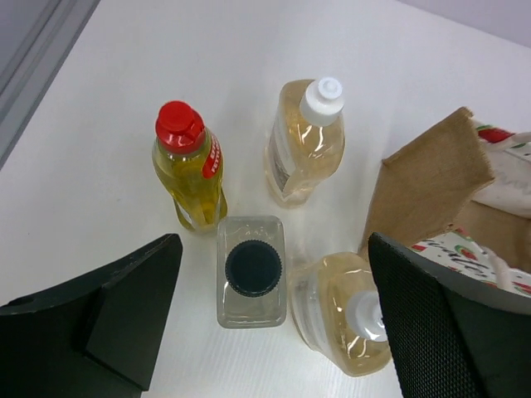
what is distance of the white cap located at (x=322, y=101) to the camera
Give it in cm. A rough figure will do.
about 23 cm
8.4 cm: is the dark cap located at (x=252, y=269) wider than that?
no
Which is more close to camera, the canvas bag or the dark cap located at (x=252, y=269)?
the dark cap
